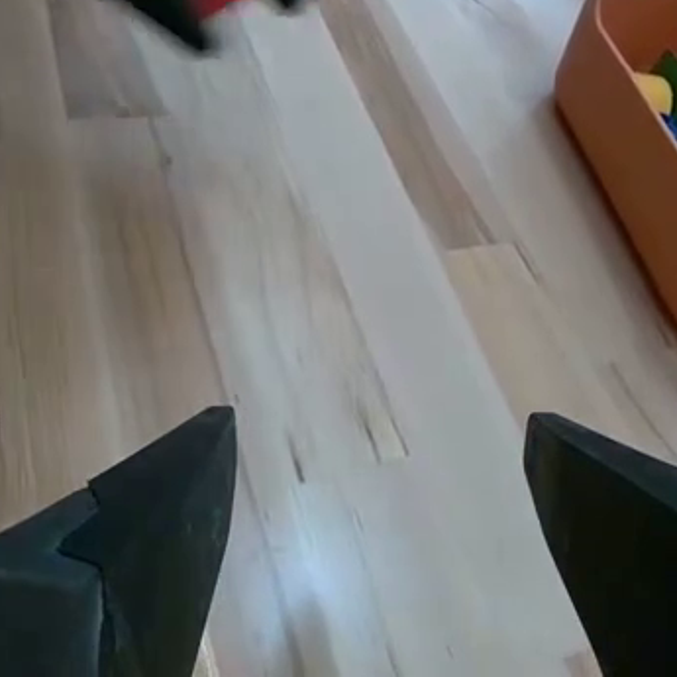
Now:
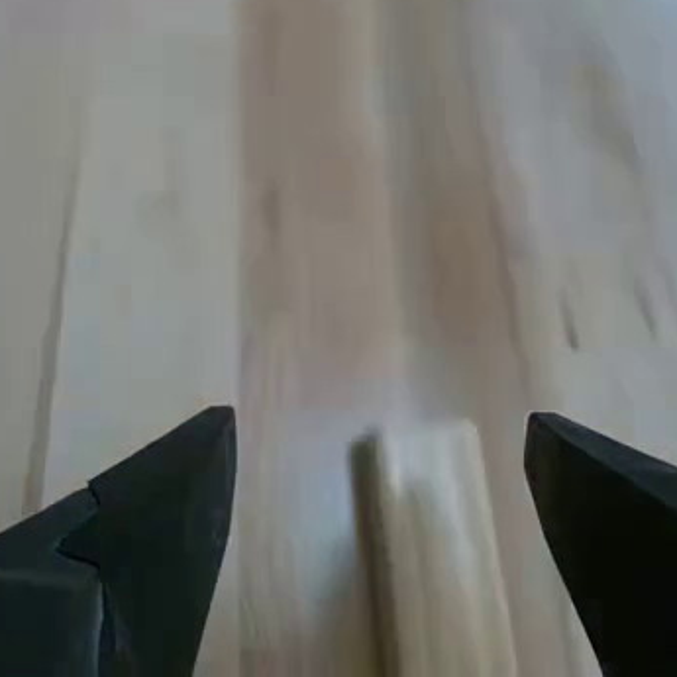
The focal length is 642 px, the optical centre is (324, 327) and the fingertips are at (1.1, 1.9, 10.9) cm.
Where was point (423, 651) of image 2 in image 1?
out of view
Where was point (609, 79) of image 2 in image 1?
[310, 220]
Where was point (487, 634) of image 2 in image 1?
out of view
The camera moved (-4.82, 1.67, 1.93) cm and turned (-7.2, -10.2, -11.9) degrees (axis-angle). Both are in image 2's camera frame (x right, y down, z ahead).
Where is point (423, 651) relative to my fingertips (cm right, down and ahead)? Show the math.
In image 1: out of view, so can't triangulate
Depth by eye: about 14.2 cm
Right of the camera = (x - centre x) * depth / focal length = (423 - 324) * 14.2 / 642 = 2.2 cm
Down from the camera = (y - centre y) * depth / focal length = (651 - 327) * 14.2 / 642 = 7.2 cm
Offset = (right, down, depth) - fingertips = (2.2, 7.2, 14.2) - (1.1, 1.9, 10.9) = (1.1, 5.3, 3.3) cm
Would the fingertips close on that exact spot? no
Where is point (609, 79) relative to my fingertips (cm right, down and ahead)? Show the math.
In image 1: (310, 220)
Lens distortion: small
With the camera's turn undone = (310, 220) rotated by (7.2, 10.2, 11.9) degrees = (458, 144)
Parallax in x = 458 - 609 = -151 px
Pixels from centre = 458 - 324 = 134 px
Depth = (focal length * move right - pixels from centre * move ahead) / parallax = (642 * (-4.82) - 134 * 1.93) / (-151) = (-3094.44 - 258.62) / (-151) = -3353.06 / (-151) = 22.2 cm
Right of the camera = (x - centre x) * depth / focal length = (609 - 324) * 22.2 / 642 = 9.9 cm
Down from the camera = (y - centre y) * depth / focal length = (79 - 327) * 22.2 / 642 = -8.6 cm
Offset = (right, down, depth) - fingertips = (9.9, -8.6, 22.2) - (1.1, 1.9, 10.9) = (8.8, -10.5, 11.3) cm
Would the fingertips close on that exact spot? no
